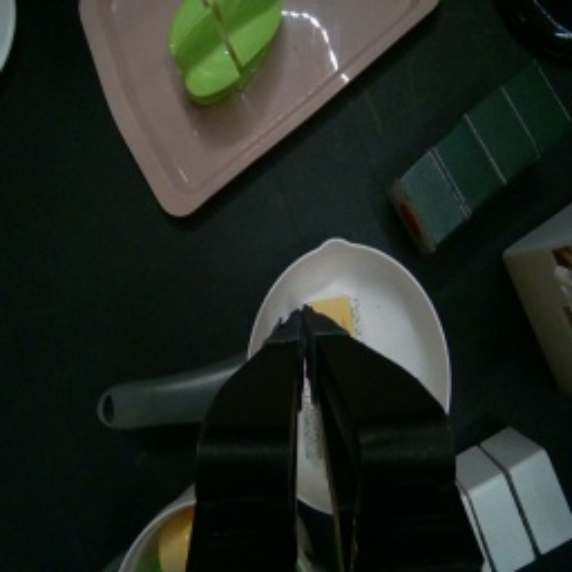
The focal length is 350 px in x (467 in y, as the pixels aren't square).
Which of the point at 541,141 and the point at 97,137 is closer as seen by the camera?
the point at 541,141

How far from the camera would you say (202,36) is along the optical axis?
8.19 inches

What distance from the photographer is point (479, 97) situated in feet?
0.756

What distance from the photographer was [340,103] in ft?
0.779

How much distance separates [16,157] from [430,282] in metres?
0.304

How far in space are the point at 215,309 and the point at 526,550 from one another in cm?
20.4

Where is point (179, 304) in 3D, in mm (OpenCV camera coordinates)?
(-74, 11, 241)

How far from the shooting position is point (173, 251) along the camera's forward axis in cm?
24.3

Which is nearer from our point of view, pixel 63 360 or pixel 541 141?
pixel 541 141

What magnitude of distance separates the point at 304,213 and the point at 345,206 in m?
0.027

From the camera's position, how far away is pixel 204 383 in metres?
0.211

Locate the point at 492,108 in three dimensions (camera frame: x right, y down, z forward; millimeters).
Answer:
(116, -75, 197)

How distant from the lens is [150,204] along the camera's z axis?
9.72 inches

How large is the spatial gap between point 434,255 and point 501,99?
0.249 feet

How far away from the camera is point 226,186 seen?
24.2 centimetres

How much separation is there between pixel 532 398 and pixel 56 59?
14.77 inches

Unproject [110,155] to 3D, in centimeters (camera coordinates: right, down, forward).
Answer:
(-12.8, -7.0, 25.2)

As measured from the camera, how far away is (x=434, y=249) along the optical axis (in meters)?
0.201

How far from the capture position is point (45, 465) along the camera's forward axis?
0.243 meters

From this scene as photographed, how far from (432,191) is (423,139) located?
48 mm
